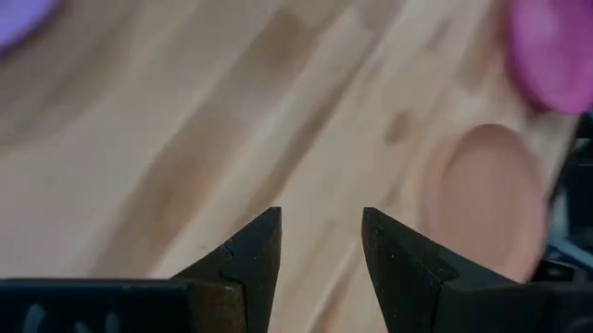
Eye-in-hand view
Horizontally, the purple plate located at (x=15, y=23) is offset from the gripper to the left.
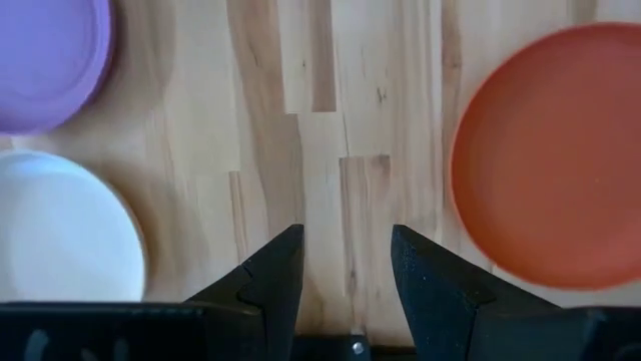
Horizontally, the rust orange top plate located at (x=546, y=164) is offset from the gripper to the right.
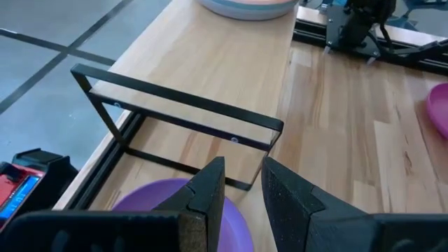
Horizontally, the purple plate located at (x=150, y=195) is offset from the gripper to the left.
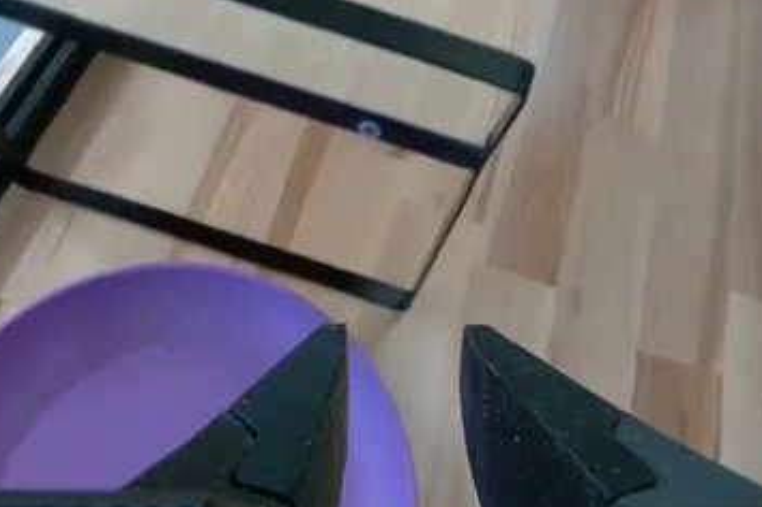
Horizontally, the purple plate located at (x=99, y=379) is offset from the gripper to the left.
